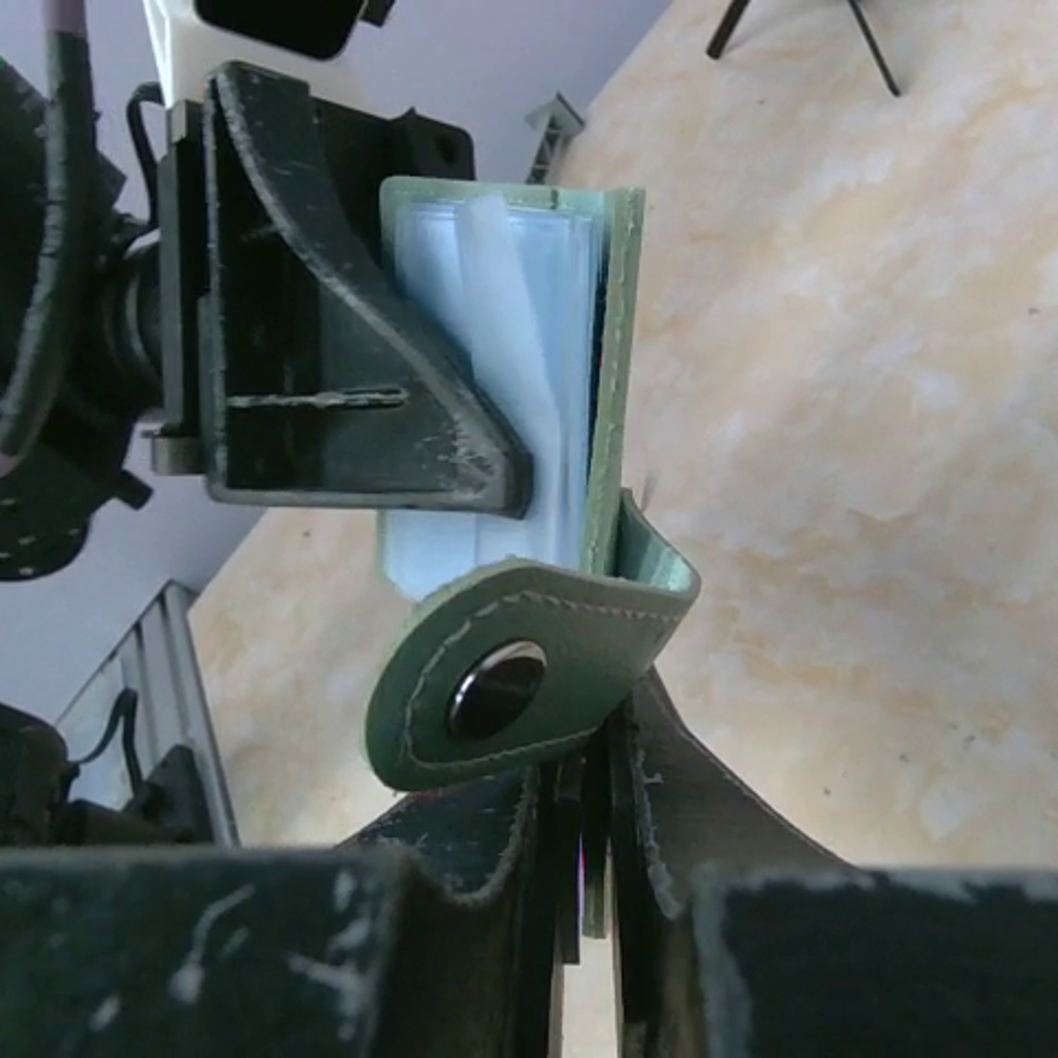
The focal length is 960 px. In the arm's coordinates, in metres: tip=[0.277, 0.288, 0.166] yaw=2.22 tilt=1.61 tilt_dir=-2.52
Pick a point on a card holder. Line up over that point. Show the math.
Card holder: at (534, 640)
Where the gripper would land: (976, 947)
Gap right in the picture ≈ 0.028 m (measured parallel to the ground, though from here the point appears left of the landing spot)
Gap up in the picture ≈ -0.034 m (measured parallel to the ground, though from here the point appears above the landing spot)
Picture right, in the arm's axes = (cos(yaw), sin(yaw)) = (cos(2.22), sin(2.22)) = (-0.605, 0.797)
Picture up, in the arm's axes = (-sin(yaw), cos(yaw)) = (-0.797, -0.605)
Move = gap right * picture right + gap up * picture up = 0.028 * (-0.605, 0.797) + (-0.034) * (-0.797, -0.605) = (0.010, 0.043) m
New position = tip + move = (0.277, 0.288) + (0.010, 0.043) = (0.287, 0.331) m
Length of the move = sqrt(0.010^2 + 0.043^2) = 0.044 m
Lined up already (within 0.02 m)? 0.044 >= 0.02, so no
